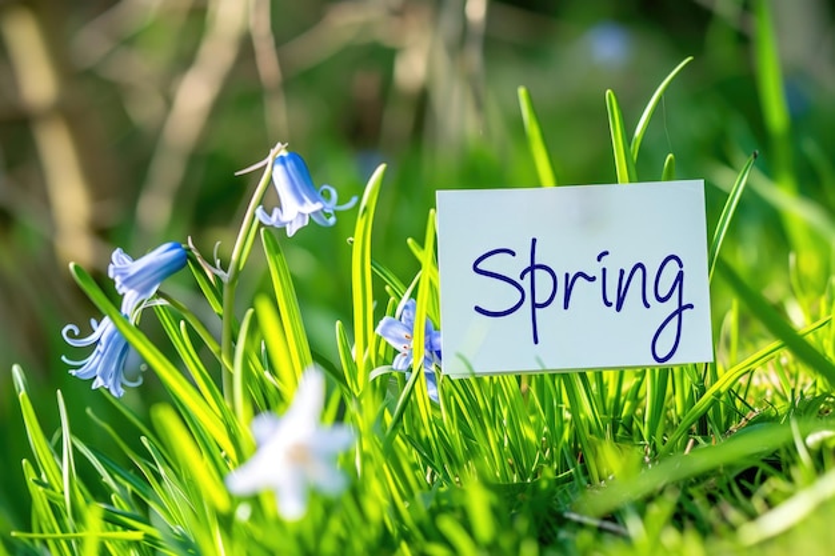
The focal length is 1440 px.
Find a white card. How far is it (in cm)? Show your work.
Location: (574, 279)
Opposite edges: (440, 284), (704, 271)
Size in pixels = √((704 - 440)² + (284 - 271)²) = 264 px
Actual size ≈ 8.9 cm
Depth = focal length × actual size / size in pixels = 1440 × 8.9 / 264 = 48.5 cm
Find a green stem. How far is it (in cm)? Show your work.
Location: (236, 268)
Opposite edges: (223, 396), (279, 143)
Size in pixels = √((279 - 223)² + (396 - 143)²) = 259 px
Actual size ≈ 8.4 cm
Depth = focal length × actual size / size in pixels = 1440 × 8.4 / 259 = 46.7 cm
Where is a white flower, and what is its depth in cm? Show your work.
Location: (295, 452)
Opposite edges: (279, 512), (323, 375)
Size in pixels = √((323 - 279)² + (512 - 375)²) = 144 px
Actual size ≈ 3.7 cm
Depth = focal length × actual size / size in pixels = 1440 × 3.7 / 144 = 37.0 cm
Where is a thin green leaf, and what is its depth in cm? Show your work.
Location: (363, 282)
Opposite edges: (358, 391), (382, 164)
Size in pixels = √((382 - 358)² + (391 - 164)²) = 228 px
Actual size ≈ 7.6 cm
Depth = focal length × actual size / size in pixels = 1440 × 7.6 / 228 = 48.0 cm
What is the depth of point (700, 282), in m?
0.49
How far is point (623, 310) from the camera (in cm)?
48.7
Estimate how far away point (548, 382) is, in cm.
49.2
